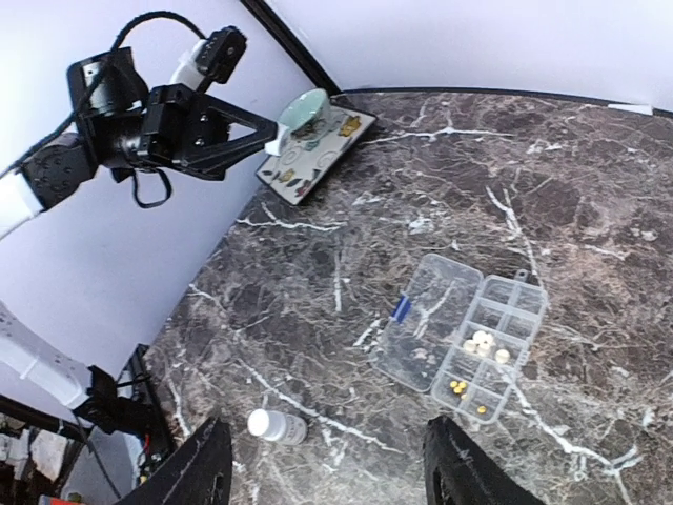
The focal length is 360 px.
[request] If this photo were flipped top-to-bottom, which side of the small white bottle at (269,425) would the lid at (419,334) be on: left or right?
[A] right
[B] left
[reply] A
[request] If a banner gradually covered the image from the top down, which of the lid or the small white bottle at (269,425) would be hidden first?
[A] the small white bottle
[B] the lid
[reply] B
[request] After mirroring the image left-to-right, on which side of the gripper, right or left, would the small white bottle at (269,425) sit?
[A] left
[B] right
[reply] B
